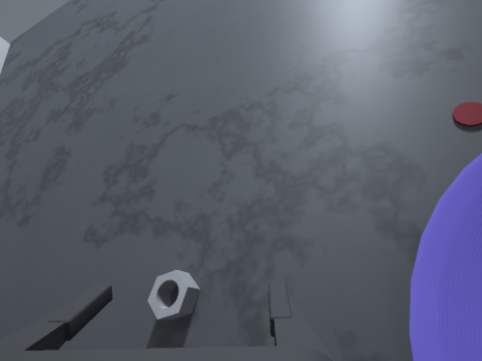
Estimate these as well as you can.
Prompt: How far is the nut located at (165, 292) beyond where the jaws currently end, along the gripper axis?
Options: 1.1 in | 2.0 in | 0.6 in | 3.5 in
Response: 2.0 in

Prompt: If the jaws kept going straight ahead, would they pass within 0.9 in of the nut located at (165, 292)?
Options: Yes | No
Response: No

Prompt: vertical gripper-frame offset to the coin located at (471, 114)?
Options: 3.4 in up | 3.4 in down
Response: 3.4 in up

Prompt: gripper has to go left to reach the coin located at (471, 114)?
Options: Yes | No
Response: No

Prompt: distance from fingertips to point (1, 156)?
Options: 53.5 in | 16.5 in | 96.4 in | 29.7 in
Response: 16.5 in

